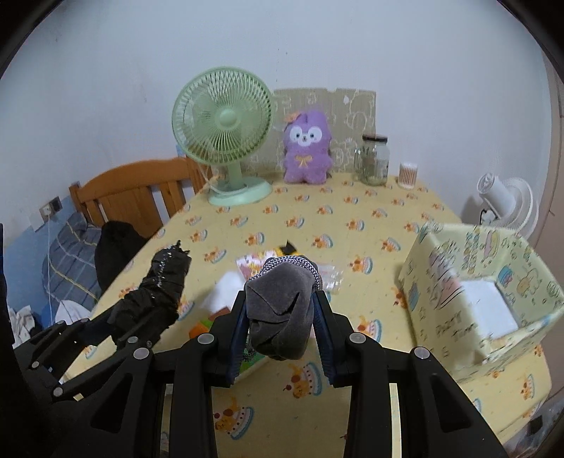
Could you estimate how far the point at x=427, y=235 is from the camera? ~18.5cm
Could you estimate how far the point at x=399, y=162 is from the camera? ~61.1cm
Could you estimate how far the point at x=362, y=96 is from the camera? ~51.4cm
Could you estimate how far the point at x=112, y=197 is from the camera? ~79.2cm
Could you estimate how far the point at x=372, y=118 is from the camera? ~54.9cm
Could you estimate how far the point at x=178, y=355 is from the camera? ~6.5cm
